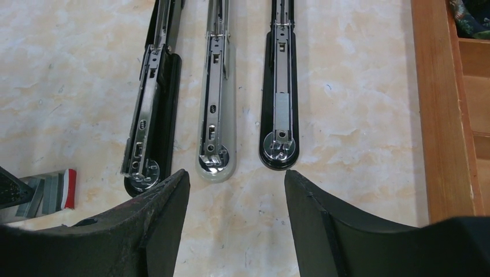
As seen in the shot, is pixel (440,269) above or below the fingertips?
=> below
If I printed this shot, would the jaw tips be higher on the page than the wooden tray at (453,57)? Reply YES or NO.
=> NO
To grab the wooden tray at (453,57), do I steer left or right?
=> right
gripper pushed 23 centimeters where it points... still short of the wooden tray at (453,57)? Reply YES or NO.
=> NO
